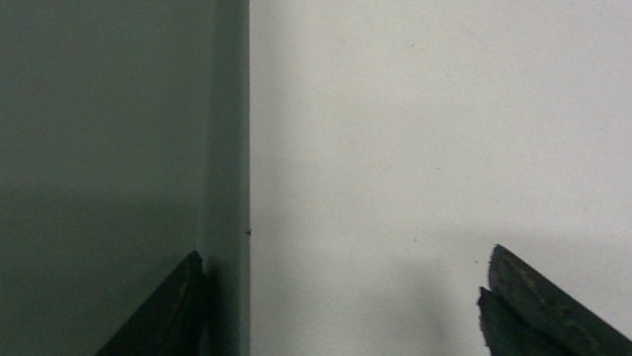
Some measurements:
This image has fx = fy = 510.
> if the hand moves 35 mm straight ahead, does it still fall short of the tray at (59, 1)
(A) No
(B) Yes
(B)
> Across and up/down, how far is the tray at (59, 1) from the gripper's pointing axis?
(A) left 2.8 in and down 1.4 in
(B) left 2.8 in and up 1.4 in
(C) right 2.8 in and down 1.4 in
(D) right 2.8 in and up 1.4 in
(B)
